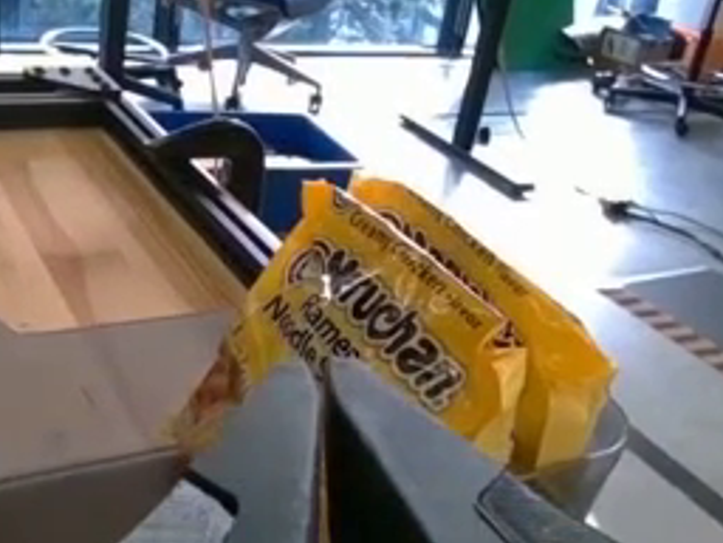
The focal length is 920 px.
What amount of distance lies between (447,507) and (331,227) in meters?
0.246

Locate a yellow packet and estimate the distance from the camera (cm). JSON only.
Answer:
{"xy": [433, 340], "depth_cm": 25.8}

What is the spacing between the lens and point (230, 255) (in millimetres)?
499

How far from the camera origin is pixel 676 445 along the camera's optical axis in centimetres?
198.9

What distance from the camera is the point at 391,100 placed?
3.873m

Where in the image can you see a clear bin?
(52,422)

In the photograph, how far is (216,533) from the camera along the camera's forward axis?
0.064 meters

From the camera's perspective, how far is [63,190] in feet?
1.788

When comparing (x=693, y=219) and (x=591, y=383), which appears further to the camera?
(x=693, y=219)

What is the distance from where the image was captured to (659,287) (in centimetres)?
267.6

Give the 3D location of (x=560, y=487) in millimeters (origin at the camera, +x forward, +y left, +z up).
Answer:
(255, -52, -57)

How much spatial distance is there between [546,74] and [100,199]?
4362mm

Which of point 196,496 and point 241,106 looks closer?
point 196,496

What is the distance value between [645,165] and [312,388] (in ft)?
12.327

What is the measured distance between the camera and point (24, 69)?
0.675 m

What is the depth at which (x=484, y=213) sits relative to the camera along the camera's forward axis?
2.962 meters

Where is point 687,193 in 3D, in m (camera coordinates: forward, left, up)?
(3.438, -1.149, 0.282)

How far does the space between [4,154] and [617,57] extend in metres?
4.332

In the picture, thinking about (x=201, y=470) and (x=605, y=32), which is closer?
(x=201, y=470)
